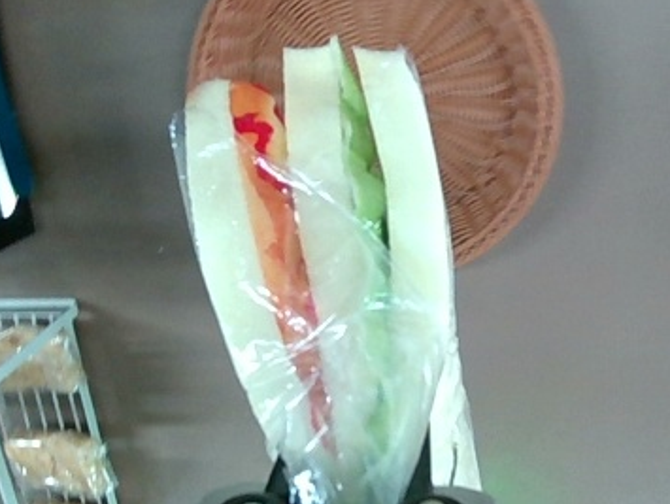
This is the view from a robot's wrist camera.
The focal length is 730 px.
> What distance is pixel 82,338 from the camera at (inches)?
30.8 inches
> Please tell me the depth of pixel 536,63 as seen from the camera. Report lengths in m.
0.516 meters
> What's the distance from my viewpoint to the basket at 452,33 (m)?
0.564 meters
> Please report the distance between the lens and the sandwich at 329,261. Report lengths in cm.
15.5 centimeters
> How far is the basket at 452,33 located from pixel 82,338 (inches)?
19.1 inches
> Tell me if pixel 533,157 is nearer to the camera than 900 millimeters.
yes
